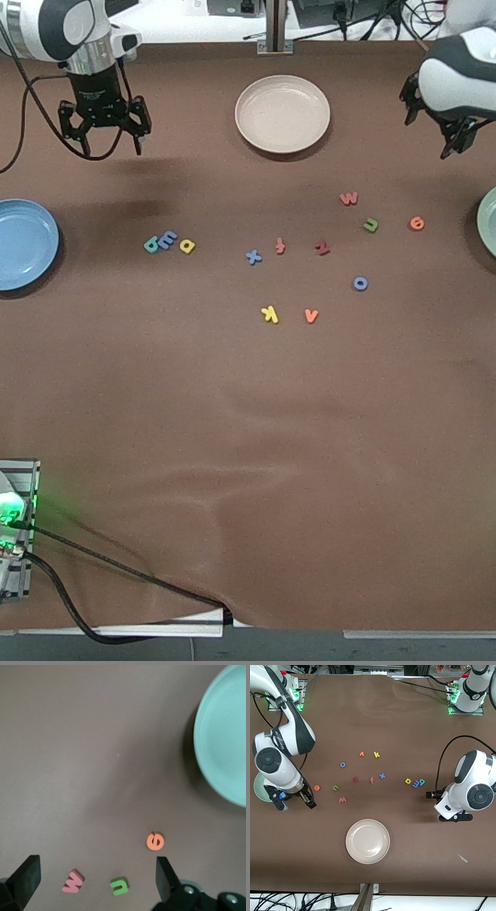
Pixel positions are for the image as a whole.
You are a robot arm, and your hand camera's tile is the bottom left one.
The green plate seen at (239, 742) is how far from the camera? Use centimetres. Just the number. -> 28.4
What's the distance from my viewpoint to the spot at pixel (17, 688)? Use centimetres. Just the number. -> 26.9
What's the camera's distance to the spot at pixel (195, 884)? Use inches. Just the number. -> 12.5
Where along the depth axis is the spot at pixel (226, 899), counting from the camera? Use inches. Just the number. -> 3.8
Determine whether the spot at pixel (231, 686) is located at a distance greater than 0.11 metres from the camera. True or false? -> true
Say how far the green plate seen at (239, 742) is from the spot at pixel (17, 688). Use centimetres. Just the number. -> 32.0
